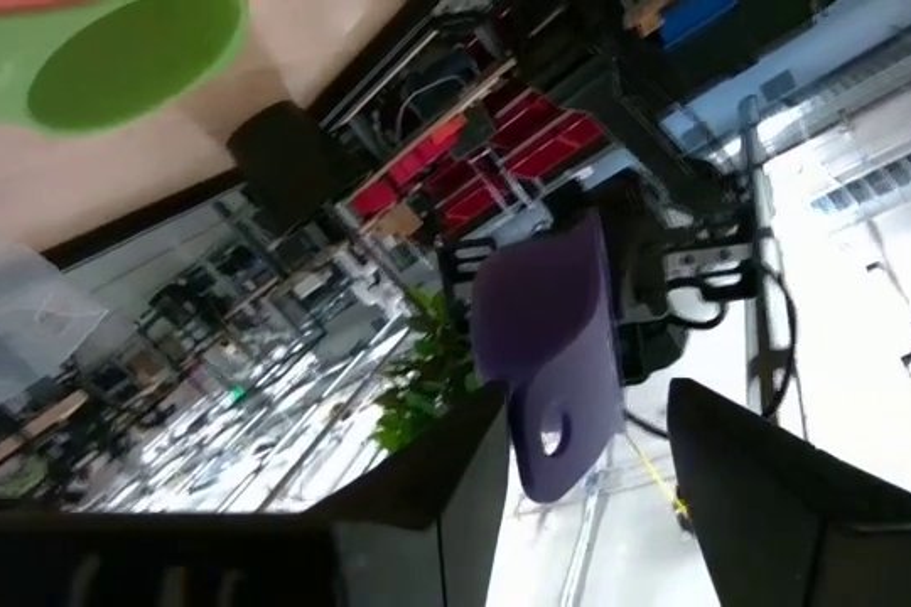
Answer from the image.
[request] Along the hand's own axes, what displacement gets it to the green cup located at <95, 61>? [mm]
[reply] left: 168 mm, up: 70 mm and forward: 117 mm
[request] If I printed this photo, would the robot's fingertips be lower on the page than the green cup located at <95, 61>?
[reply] yes
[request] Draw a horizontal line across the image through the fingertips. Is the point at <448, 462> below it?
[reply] yes
